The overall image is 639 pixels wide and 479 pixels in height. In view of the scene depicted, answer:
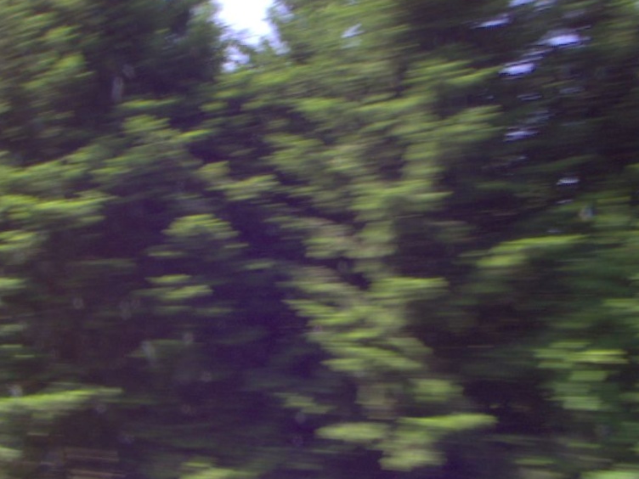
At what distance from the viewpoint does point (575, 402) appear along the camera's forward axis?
30.0 feet

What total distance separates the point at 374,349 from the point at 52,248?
165 inches

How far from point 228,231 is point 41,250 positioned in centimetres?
264

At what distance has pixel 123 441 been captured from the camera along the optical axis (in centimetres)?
1072

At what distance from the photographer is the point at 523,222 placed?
1208 centimetres

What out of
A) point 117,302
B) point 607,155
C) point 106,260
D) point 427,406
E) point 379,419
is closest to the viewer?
point 427,406

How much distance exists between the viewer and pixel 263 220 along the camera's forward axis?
1142cm

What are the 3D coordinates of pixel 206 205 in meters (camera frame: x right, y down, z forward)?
(-1.51, -0.42, 11.17)

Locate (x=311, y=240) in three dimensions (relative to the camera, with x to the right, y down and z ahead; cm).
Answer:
(-12, 3, 1081)

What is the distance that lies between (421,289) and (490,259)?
137 cm

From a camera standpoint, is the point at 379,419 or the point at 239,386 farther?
the point at 239,386

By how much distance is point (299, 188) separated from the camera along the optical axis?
12.9 metres

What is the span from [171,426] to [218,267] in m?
2.22

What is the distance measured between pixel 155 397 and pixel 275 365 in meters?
1.66

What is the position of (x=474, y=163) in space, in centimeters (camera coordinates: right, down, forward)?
(190, -89, 1066)

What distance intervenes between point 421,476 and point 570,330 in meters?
2.68

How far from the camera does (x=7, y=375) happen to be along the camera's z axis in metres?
9.88

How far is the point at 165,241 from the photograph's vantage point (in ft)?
38.2

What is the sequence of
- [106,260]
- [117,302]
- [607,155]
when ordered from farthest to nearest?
[607,155] > [106,260] > [117,302]

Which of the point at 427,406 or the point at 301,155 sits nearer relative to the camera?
the point at 427,406

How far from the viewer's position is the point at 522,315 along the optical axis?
11.7 meters

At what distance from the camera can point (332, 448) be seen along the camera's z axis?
980 cm

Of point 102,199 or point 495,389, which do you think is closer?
point 102,199
